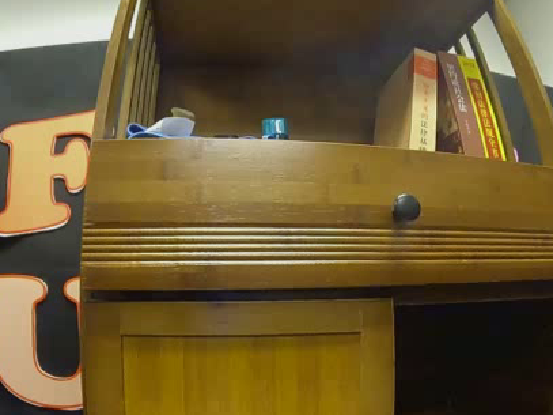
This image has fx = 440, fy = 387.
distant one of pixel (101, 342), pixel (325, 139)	Pixel (325, 139)
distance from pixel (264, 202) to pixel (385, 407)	23.9 cm
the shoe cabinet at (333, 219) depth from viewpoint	38.0 cm
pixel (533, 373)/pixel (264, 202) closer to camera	Pixel (264, 202)
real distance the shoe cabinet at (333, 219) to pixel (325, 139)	50.6 cm
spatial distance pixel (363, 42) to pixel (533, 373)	72.7 cm
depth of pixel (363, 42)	81.1 cm
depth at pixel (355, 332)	36.3 cm
